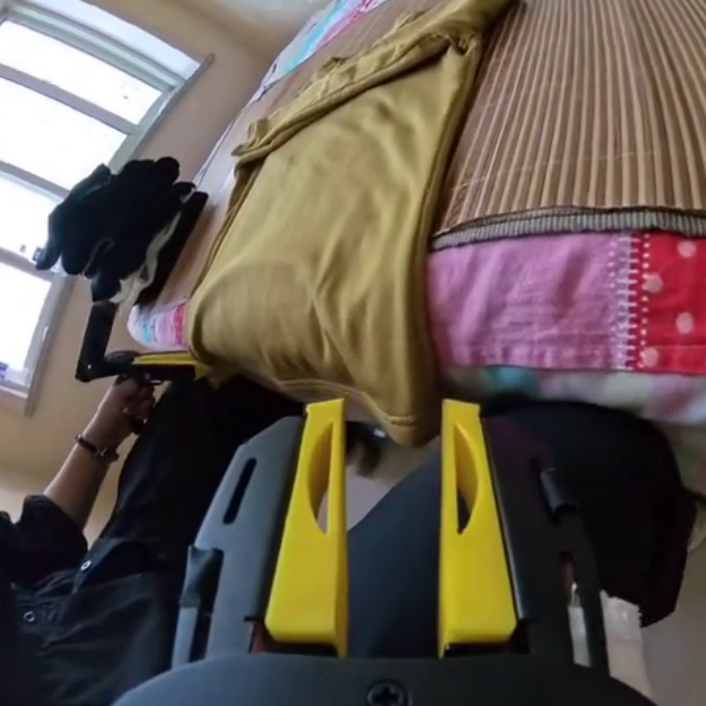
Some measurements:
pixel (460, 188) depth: 23.1 cm.
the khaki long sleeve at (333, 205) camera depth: 32.9 cm.
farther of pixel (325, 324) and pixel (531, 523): Pixel (325, 324).
